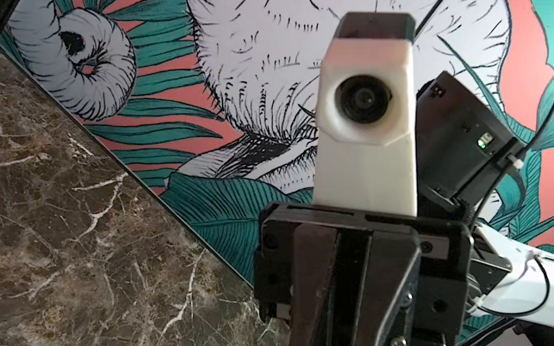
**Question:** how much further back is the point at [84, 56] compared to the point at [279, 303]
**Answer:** 50.4 centimetres

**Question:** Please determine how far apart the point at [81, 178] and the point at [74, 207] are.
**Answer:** 5.9 centimetres

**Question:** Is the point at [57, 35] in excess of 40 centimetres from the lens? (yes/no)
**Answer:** yes

